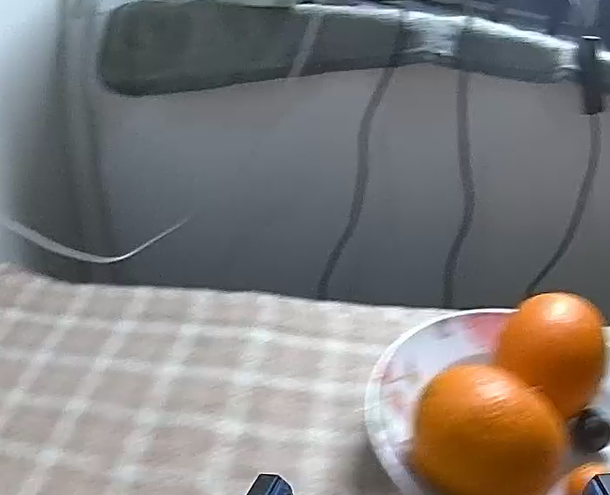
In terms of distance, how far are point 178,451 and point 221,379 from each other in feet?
0.190

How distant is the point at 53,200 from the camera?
518 millimetres

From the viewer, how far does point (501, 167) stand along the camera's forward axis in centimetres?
45.7

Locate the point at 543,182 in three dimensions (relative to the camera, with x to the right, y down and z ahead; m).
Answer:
(0.213, -0.065, 0.455)

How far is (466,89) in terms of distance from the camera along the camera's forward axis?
433 millimetres

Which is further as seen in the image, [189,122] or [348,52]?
[189,122]

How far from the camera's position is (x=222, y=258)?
0.553 metres

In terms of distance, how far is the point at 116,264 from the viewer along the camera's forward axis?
0.581 metres

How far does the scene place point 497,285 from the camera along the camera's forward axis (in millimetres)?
508

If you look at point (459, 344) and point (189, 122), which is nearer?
point (459, 344)

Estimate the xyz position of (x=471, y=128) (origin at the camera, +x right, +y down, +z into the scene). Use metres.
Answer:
(0.139, -0.108, 0.448)

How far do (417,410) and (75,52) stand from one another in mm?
465

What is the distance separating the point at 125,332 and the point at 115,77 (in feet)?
0.847

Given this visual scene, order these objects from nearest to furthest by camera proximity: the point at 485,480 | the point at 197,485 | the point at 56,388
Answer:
1. the point at 485,480
2. the point at 197,485
3. the point at 56,388

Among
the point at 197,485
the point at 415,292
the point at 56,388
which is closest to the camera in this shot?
the point at 197,485

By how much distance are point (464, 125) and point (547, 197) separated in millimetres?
105

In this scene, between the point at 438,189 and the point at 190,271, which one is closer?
the point at 438,189

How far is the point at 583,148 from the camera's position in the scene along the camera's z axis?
1.422 feet

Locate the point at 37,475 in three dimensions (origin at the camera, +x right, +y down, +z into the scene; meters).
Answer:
(-0.150, 0.110, 0.245)

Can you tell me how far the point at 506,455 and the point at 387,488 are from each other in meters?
0.078

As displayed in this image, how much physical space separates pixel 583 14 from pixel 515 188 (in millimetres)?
177

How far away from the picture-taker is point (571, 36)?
16.43 inches

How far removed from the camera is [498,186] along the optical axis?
46.5 cm
